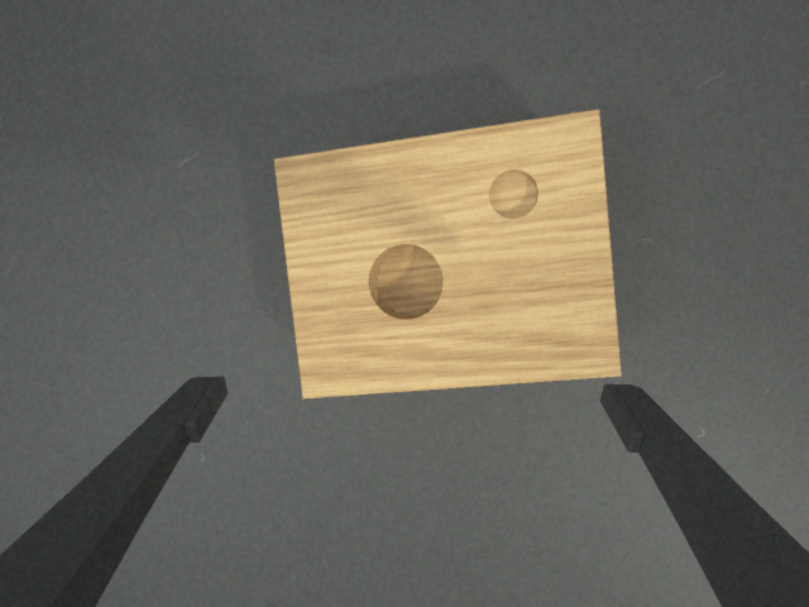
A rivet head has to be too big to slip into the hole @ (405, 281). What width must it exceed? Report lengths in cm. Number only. 2.6
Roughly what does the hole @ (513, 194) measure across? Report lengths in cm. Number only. 1.6
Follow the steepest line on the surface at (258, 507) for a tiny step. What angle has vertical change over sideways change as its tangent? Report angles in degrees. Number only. 0
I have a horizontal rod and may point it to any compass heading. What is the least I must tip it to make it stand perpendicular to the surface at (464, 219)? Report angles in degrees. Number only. 90
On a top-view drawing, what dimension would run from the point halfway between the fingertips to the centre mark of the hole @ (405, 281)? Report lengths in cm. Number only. 2.4
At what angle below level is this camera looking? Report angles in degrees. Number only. 81
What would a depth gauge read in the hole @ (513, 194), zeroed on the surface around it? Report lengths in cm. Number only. 0.4
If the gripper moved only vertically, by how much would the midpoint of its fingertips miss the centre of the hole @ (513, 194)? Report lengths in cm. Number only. 5.8
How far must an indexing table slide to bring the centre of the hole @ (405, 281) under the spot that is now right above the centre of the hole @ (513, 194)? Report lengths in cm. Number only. 4.6
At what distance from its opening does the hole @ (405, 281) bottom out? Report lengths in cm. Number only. 1.6
